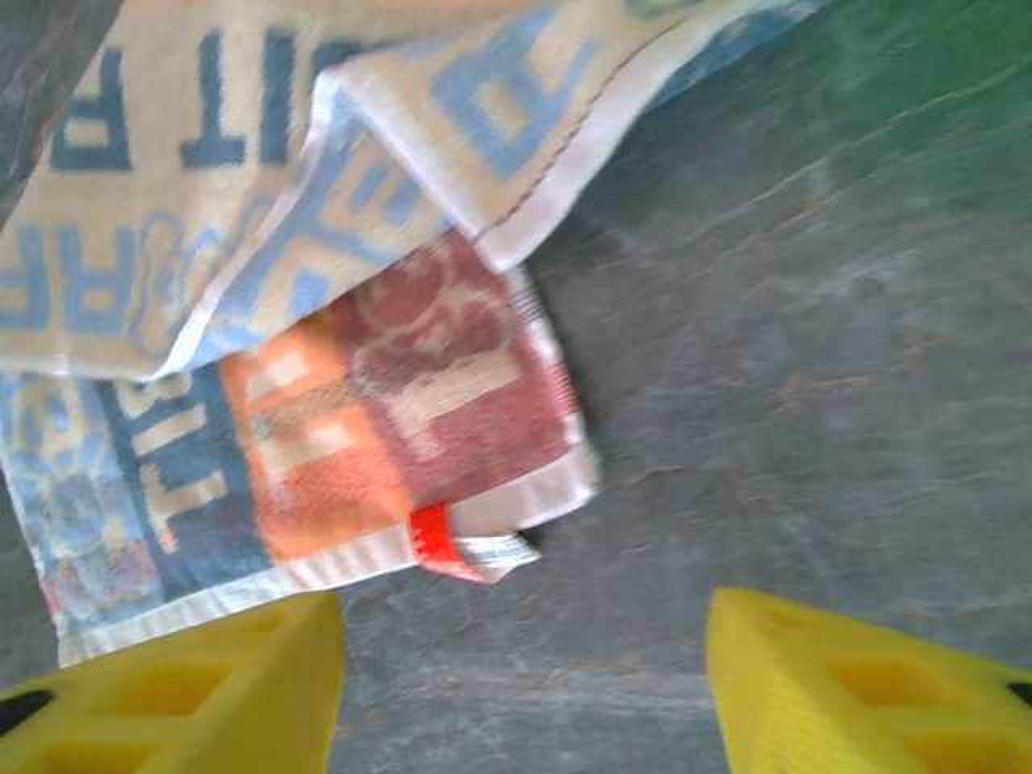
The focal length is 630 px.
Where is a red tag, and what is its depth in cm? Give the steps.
Pixel: (439, 555)
Endpoints: (420, 510), (454, 576)
Apparent span = sqrt((454 - 420)^2 + (576 - 510)^2) = 74 px
Real span: about 2.4 cm
Distance = focal length * real span / apparent span = 630 * 2.4 / 74 = 20.4 cm
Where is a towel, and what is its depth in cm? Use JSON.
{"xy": [278, 342], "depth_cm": 21.8}
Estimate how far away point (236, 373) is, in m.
0.231
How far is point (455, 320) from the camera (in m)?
0.201
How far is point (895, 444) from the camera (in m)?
0.165
